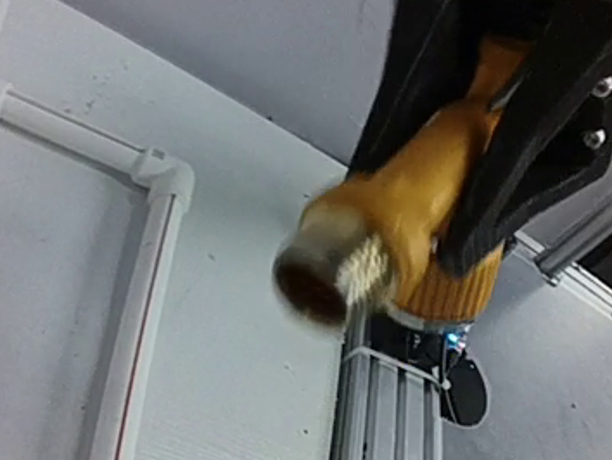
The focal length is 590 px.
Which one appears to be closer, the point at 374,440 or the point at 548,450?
the point at 374,440

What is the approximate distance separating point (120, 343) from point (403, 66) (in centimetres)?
30.0

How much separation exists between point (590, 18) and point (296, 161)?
0.506 m

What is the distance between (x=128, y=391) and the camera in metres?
0.348

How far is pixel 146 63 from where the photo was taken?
594mm

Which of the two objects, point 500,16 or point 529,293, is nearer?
point 500,16

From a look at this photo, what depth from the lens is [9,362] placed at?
32.5 centimetres

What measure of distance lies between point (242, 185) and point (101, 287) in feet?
0.644

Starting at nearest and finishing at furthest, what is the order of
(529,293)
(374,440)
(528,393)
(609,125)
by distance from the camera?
(609,125), (374,440), (528,393), (529,293)

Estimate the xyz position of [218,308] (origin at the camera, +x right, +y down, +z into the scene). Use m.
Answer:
(-0.067, 0.060, 0.446)

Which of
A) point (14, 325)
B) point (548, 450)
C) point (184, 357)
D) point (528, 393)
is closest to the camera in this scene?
point (14, 325)

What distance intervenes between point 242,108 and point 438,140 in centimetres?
52.5

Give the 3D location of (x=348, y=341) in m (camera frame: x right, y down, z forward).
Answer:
(0.037, 0.097, 0.505)

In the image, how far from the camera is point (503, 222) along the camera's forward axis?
0.146 meters

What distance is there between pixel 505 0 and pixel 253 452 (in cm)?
32.9

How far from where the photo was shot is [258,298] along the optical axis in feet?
1.562

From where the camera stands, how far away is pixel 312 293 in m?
0.112

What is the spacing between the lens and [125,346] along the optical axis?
0.377 metres

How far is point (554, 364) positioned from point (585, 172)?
559mm

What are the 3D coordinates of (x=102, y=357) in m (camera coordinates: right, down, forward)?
(-0.133, 0.084, 0.366)

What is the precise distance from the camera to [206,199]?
0.516m

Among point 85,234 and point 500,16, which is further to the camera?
point 85,234

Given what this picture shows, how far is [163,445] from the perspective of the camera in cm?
35.2
